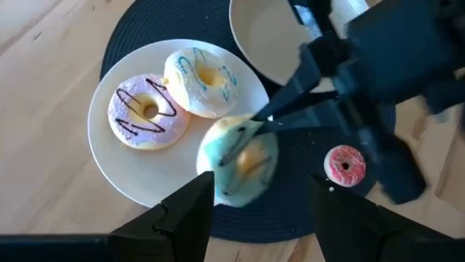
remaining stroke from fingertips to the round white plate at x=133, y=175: 13.7 cm
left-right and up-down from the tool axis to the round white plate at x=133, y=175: left by 12.5 cm, down by 6.7 cm
